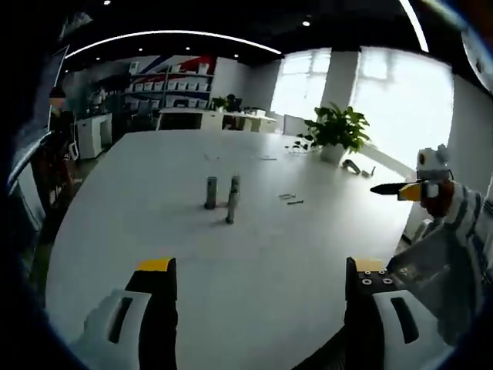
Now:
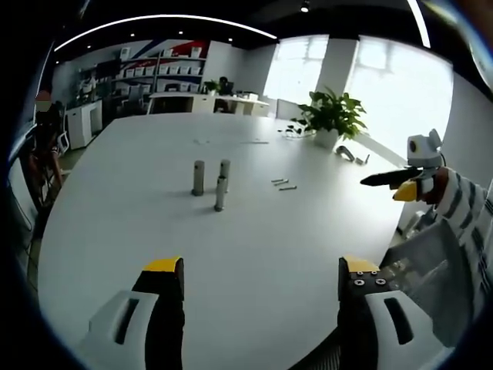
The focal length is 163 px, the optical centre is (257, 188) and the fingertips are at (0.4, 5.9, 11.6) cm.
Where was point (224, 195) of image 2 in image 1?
[234, 208]
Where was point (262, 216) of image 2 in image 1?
[270, 228]
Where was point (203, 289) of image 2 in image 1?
[210, 295]
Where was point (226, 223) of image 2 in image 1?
[237, 236]
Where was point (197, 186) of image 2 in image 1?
[209, 201]
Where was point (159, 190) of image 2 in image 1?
[172, 203]
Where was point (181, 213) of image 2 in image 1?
[193, 226]
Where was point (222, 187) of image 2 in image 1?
[233, 201]
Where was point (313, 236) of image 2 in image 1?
[319, 246]
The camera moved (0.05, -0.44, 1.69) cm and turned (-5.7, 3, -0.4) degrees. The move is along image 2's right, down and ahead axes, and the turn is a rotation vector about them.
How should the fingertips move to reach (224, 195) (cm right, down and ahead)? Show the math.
In image 1: (234, 208)
Lens distortion: small
With the camera's turn undone = (234, 208) rotated by (5.7, -3, 0.4) degrees = (225, 192)
Shift in y = 192 - 195 = -3 px, too small to triangulate
Depth ≈ 26.9 cm
Right of the camera ≈ -5.7 cm
Down from the camera ≈ 1.2 cm
From the fingertips = (right, down, depth) - fingertips = (-5.7, 1.2, 26.9) - (0.4, 5.9, 11.6) = (-6.1, -4.7, 15.3) cm
Between the fingers? no
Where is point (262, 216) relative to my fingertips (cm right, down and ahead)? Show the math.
In image 1: (270, 228)
Lens distortion: small
With the camera's turn undone = (270, 228) rotated by (5.7, -3, 0.4) degrees = (261, 211)
Shift in y = 211 - 216 = -5 px, too small to triangulate
Depth ≈ 29.2 cm
Right of the camera = (x - centre x) · depth / focal length = (262 - 257) · 29.2 / 163 = 0.9 cm
Down from the camera = (y - centre y) · depth / focal length = (216 - 188) · 29.2 / 163 = 5.0 cm
From the fingertips = (right, down, depth) - fingertips = (0.9, 5.0, 29.2) - (0.4, 5.9, 11.6) = (0.5, -0.9, 17.6) cm
Between the fingers? no
